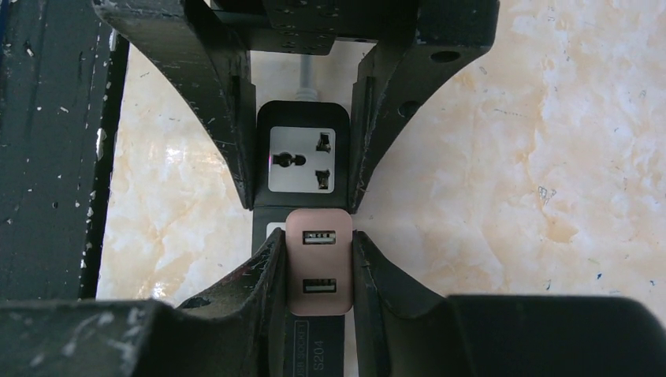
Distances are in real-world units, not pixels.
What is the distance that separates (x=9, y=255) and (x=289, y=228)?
0.18 m

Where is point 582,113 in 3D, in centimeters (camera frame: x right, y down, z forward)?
(16.2, -4.8, 21.8)

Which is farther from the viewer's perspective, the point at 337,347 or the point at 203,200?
the point at 203,200

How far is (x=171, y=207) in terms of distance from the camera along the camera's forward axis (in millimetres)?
202

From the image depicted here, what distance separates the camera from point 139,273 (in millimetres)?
198

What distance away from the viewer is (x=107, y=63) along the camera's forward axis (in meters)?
0.20

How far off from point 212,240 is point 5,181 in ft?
0.40

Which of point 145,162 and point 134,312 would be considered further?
point 145,162

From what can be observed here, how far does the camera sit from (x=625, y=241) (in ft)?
0.70

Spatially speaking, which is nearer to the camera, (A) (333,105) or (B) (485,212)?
(A) (333,105)

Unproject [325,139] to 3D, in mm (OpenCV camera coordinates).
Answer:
(-4, -26, 179)

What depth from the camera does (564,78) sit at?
21.9 centimetres

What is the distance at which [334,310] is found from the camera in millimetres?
127

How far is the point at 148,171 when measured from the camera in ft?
0.66

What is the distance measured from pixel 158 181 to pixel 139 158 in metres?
0.02

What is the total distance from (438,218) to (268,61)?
143mm

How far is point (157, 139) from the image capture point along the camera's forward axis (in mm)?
203

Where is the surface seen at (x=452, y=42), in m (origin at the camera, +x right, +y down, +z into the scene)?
(0.029, -0.036, 0.084)

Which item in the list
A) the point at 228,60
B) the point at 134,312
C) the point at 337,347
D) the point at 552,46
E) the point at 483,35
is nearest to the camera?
the point at 134,312

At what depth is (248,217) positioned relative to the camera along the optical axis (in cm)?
20.3

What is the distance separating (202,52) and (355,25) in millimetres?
51

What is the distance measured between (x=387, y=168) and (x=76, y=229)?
18.6cm

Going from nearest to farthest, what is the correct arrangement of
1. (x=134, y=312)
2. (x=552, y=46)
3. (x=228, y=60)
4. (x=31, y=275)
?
(x=134, y=312) < (x=228, y=60) < (x=31, y=275) < (x=552, y=46)
